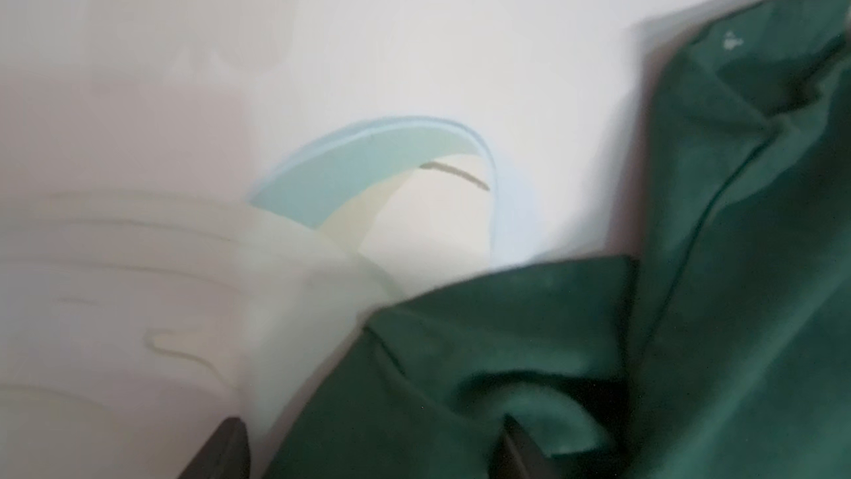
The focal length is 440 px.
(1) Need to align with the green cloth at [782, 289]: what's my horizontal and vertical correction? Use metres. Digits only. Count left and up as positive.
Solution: (-0.092, 0.025)
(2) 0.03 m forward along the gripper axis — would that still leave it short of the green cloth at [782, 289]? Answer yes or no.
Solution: No
